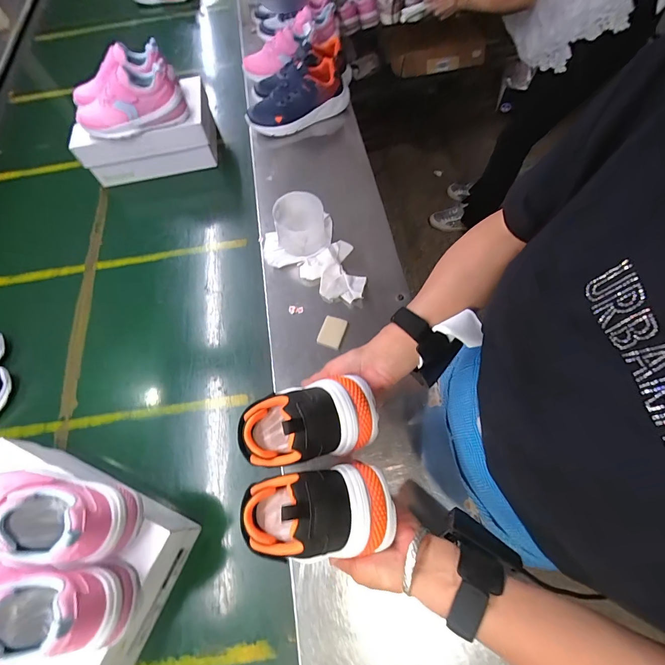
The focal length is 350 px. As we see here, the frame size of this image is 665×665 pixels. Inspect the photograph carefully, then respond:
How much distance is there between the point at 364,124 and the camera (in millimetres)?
1616

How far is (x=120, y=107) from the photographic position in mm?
716

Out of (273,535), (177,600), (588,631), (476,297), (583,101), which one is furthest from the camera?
(583,101)

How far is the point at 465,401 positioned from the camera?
17.18 inches

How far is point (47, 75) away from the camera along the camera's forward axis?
1.219 metres

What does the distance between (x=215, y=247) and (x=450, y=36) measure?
4.666ft

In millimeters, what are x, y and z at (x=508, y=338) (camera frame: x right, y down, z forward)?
(156, 5, 311)

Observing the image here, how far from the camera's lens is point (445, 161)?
177.7 centimetres

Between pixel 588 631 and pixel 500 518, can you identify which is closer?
pixel 588 631

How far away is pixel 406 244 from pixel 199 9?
47.44 inches

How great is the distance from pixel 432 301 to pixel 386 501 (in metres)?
0.206

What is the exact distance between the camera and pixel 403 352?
1.259ft

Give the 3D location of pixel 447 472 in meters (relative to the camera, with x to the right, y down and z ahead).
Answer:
(0.183, 0.222, 0.553)

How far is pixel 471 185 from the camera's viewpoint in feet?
5.074

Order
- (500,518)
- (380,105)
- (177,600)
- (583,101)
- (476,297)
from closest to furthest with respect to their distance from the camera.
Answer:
(476,297)
(500,518)
(177,600)
(583,101)
(380,105)

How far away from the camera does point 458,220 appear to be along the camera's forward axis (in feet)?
4.928

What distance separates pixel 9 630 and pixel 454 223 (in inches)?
64.30

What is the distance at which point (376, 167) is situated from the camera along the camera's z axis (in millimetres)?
1792

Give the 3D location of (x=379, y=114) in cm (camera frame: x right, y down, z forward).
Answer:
(21.3, -99.8, 160.0)

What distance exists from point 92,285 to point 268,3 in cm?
98.6

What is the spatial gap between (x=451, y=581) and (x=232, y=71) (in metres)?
1.322

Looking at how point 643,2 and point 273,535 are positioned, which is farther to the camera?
point 643,2

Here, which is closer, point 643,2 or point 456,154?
point 643,2
